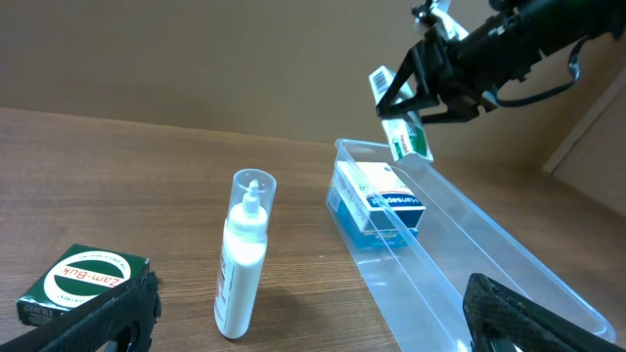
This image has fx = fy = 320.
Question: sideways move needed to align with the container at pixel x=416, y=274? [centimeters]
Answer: right 8.8 centimeters

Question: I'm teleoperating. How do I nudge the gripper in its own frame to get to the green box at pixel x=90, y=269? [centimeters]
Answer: left 17.9 centimeters, down 10.6 centimeters, forward 12.3 centimeters

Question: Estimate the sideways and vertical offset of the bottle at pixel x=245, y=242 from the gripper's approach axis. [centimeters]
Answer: left 4.6 centimeters, down 6.2 centimeters

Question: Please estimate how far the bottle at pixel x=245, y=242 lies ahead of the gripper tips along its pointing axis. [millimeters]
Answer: 102 millimeters

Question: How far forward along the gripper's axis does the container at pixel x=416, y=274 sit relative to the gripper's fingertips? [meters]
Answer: 0.137 meters

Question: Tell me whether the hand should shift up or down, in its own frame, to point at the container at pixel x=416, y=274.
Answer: down

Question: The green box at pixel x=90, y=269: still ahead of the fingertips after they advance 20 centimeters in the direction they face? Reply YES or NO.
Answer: NO

